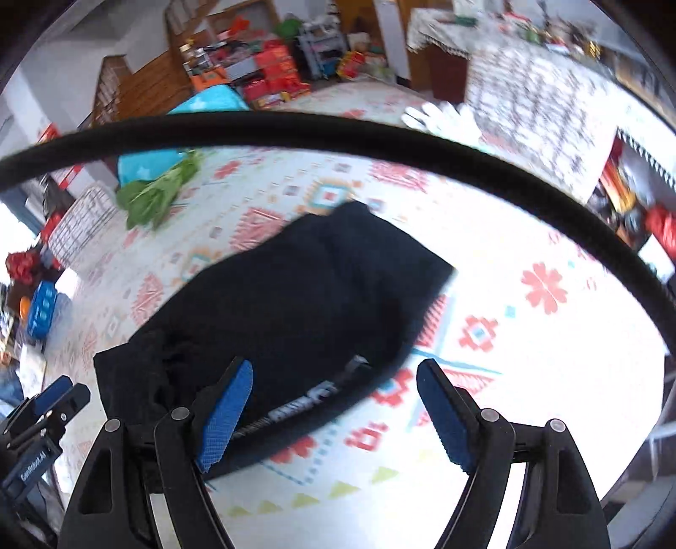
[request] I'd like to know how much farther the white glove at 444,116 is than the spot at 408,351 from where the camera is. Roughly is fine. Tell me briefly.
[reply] Approximately 14 centimeters.
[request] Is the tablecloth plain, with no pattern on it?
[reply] No, it's patterned.
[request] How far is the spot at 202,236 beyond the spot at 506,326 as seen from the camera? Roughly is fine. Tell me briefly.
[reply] By about 16 centimeters.
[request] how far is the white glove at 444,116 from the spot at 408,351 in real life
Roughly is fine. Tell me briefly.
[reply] Around 39 centimeters.
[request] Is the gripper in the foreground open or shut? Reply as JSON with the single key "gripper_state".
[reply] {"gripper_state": "open"}
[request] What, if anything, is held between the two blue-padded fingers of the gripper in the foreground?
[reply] The gripper isn't holding anything between its fingers.
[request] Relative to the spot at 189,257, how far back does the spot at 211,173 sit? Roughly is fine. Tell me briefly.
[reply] By about 12 centimeters.
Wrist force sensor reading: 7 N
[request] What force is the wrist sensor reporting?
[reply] The wrist force sensor is reporting 7 N.
